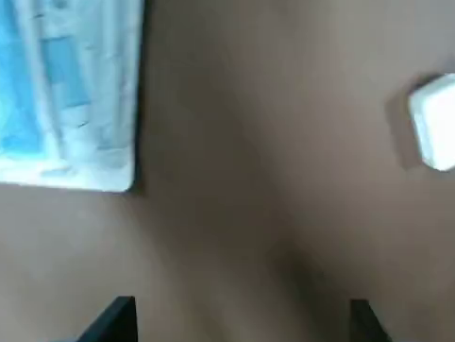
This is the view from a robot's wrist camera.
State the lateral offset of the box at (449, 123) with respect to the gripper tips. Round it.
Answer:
To line the gripper up with the box at (449, 123), it needs to move 23 centimeters right.
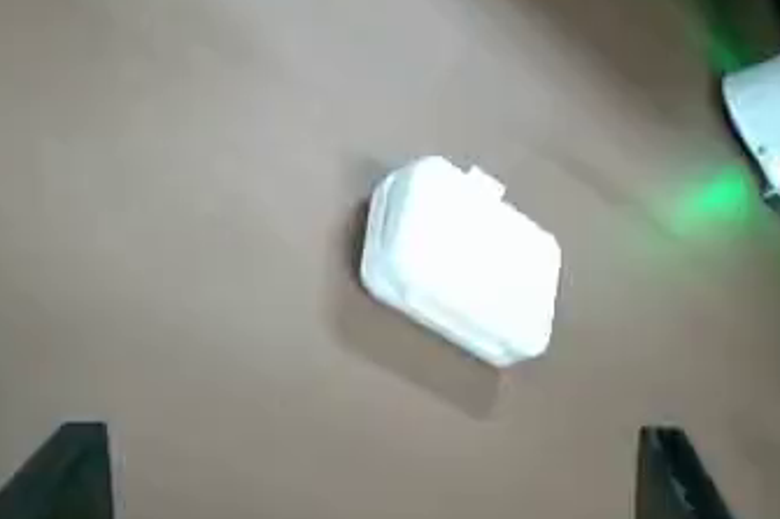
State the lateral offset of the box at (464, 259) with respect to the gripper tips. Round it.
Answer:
To line the gripper up with the box at (464, 259), it needs to move 2 centimeters right.
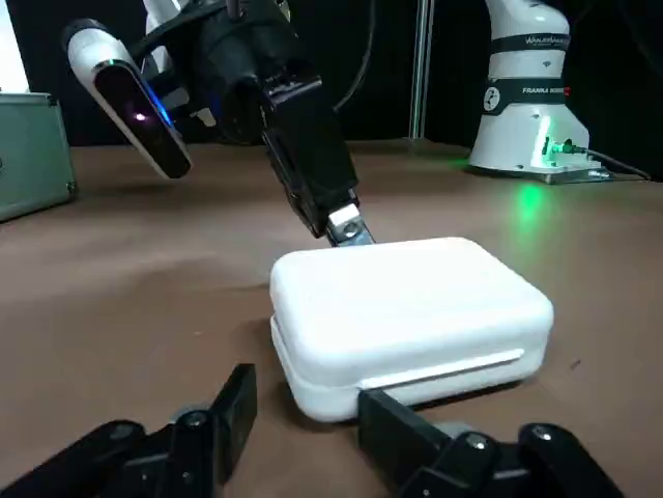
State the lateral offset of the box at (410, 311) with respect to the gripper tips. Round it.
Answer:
To line the gripper up with the box at (410, 311), it needs to move 4 centimeters right.
